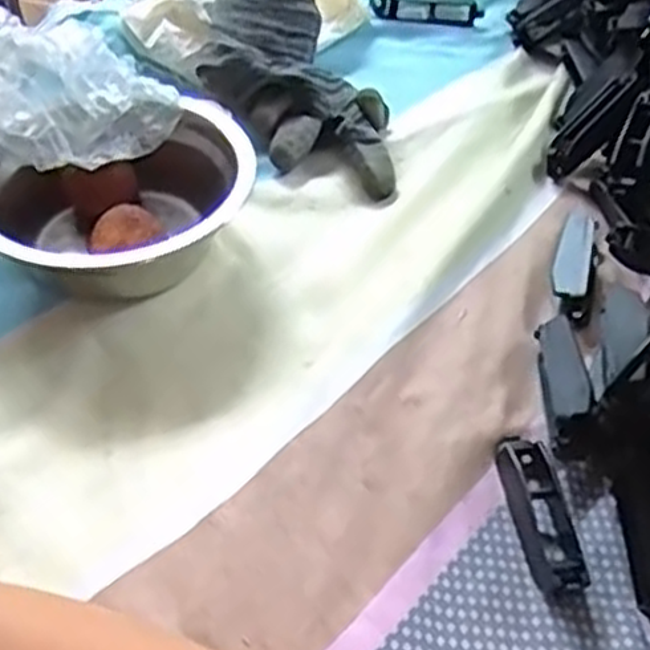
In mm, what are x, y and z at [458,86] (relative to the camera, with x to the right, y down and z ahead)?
(85, -151, 598)

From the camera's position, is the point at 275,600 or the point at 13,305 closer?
the point at 275,600

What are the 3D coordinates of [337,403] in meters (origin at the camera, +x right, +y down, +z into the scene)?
(0.005, 0.034, 0.400)

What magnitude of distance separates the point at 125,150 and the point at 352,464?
206 millimetres

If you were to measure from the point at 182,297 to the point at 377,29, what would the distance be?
29.3 centimetres

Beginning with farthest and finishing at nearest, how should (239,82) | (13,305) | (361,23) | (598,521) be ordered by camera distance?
1. (361,23)
2. (239,82)
3. (13,305)
4. (598,521)

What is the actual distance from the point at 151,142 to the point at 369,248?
0.408ft

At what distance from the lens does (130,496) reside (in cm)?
37.1

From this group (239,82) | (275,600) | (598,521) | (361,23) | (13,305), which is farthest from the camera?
(361,23)

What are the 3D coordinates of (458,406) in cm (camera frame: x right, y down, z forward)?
(5.7, 3.5, 40.0)

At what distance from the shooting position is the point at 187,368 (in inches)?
16.51

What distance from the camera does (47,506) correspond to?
36.6cm

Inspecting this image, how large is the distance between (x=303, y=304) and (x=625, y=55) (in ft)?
0.86

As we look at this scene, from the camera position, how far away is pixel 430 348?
1.386ft

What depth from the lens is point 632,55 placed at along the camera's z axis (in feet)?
1.81

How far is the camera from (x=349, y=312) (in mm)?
444

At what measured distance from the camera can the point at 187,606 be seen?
1.086ft

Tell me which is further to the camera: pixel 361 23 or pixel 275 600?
pixel 361 23

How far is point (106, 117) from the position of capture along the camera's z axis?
1.564 feet

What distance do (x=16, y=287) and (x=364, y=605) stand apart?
232 mm

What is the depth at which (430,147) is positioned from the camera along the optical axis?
1.791 feet

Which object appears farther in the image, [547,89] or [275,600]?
[547,89]

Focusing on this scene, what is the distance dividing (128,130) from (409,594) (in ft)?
0.90
